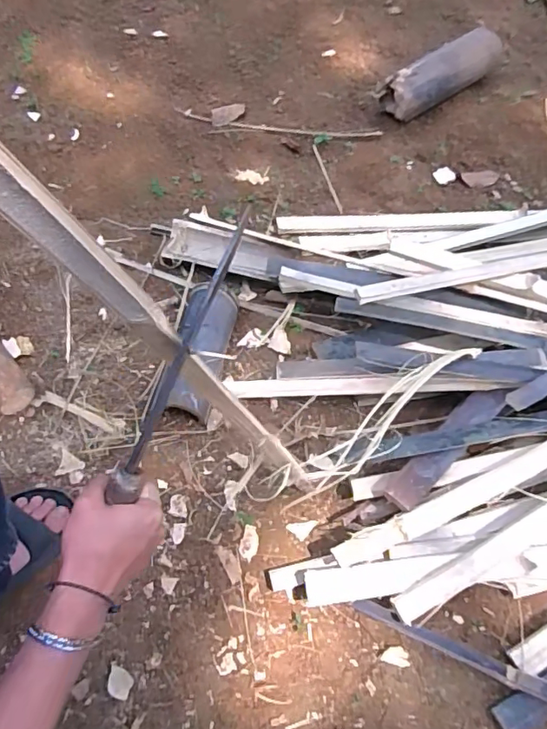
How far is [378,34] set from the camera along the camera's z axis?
4.723 ft

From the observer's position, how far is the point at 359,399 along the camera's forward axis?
89.2cm

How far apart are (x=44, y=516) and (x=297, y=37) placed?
52.39 inches

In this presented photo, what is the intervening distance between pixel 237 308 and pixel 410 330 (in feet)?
0.993

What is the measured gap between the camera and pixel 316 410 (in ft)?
2.927

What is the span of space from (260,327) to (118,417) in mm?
303

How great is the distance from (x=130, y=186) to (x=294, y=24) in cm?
71.0

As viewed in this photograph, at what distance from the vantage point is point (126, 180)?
1098 millimetres

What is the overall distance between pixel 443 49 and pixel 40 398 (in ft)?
3.883

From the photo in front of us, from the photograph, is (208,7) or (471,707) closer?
(471,707)

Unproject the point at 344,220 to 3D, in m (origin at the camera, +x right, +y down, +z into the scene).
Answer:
(0.129, -0.293, 1.080)

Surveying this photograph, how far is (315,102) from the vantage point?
1284mm

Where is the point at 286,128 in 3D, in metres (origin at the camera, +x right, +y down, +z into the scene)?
(0.016, -0.554, 1.235)

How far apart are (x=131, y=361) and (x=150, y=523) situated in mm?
487

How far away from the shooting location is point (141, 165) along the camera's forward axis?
44.31 inches

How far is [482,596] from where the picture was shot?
2.541 feet

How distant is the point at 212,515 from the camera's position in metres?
0.774

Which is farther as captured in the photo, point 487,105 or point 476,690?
point 487,105

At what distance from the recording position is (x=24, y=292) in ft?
2.998

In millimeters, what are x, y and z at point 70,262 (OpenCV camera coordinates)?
(-138, -68, 332)
